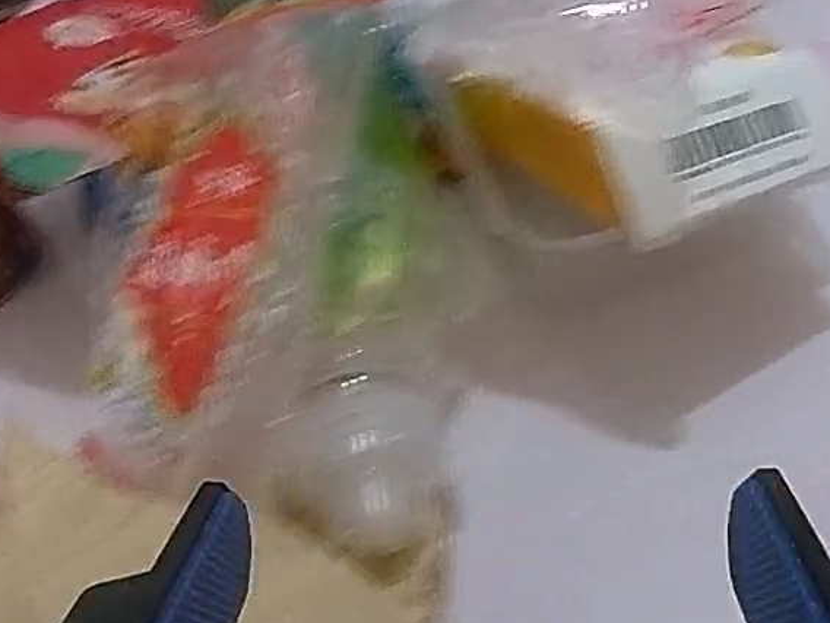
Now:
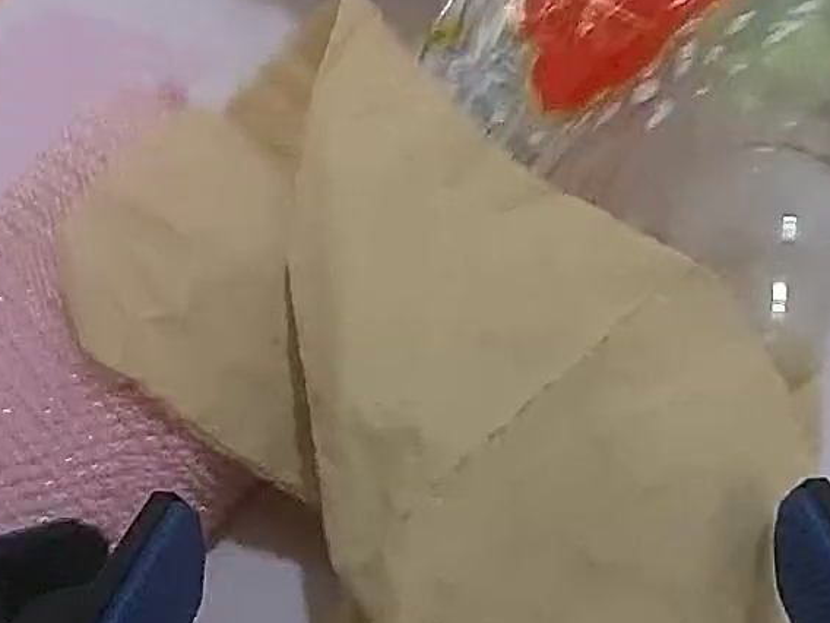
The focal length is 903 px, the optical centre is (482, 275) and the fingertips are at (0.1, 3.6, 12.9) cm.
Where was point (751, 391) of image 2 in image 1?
[347, 594]
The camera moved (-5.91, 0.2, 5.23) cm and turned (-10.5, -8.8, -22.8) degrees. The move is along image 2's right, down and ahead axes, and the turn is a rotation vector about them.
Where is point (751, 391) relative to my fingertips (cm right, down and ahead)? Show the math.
Same point in image 1: (347, 594)
Lens distortion: too large to triangulate
Estimated depth ≈ 12.5 cm
Right of the camera ≈ 3.9 cm
Down from the camera ≈ 1.7 cm
Offset = (right, down, depth) − fingertips = (3.9, 1.7, 12.5) − (0.1, 3.6, 12.9) = (3.8, -1.9, -0.4) cm
Would the fingertips close on that exact spot? no
